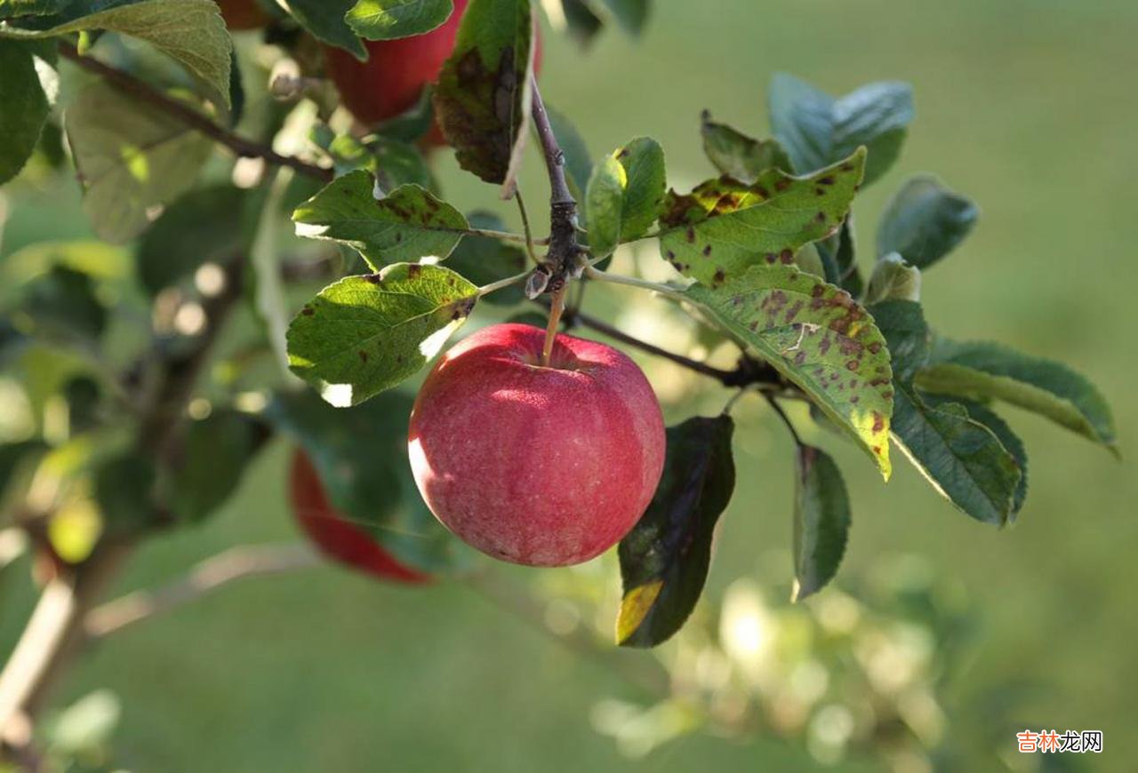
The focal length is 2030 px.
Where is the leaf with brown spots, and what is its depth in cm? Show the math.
Pixel: (813, 345)
Edges: (733, 279), (890, 415)
Size in the image = sqrt((890 - 733)**2 + (415 - 279)**2) = 208 px
Physical size ~ 5.7 cm
Distance from the camera = focal length * physical size / size in the image = 2030 * 5.7 / 208 = 55.6 cm
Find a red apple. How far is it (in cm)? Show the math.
Pixel: (536, 444)
Edges: (413, 410), (659, 481)
Size in the image = sqrt((659 - 413)**2 + (481 - 410)**2) = 256 px
Physical size ~ 7.1 cm
Distance from the camera = focal length * physical size / size in the image = 2030 * 7.1 / 256 = 56.3 cm
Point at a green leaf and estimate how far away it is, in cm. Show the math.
Pixel: (676, 532)
Edges: (637, 646), (717, 416)
Size in the image = sqrt((717 - 637)**2 + (646 - 416)**2) = 244 px
Physical size ~ 7.4 cm
Distance from the camera = focal length * physical size / size in the image = 2030 * 7.4 / 244 = 61.6 cm
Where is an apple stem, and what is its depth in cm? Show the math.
Pixel: (553, 324)
Edges: (543, 366), (562, 285)
Size in the image = sqrt((562 - 543)**2 + (366 - 285)**2) = 83 px
Physical size ~ 2.3 cm
Distance from the camera = focal length * physical size / size in the image = 2030 * 2.3 / 83 = 56.3 cm
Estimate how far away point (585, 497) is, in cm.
55.7
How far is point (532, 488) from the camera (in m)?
0.553
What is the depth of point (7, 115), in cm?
61.6
